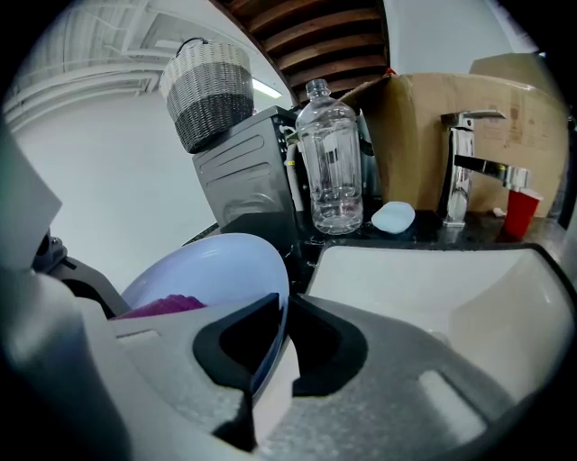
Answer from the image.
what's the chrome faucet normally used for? It's used to turn on and direct water into the sink.
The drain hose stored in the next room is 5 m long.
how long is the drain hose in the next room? The drain hose is 5 m long.
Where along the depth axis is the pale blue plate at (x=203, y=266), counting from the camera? 19.7 centimetres
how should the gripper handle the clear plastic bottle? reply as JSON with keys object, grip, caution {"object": "clear plastic bottle", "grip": "close gently around the body and keep it upright", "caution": "thin plastic can dent or slip if squeezed too hard"}
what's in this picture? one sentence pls A wide-angle view from a gripper at a sink, with a pale plate near its jaws, and a clear bottle, a faucet, a cardboard box and a woven basket behind.
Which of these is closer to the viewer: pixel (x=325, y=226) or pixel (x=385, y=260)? pixel (x=385, y=260)
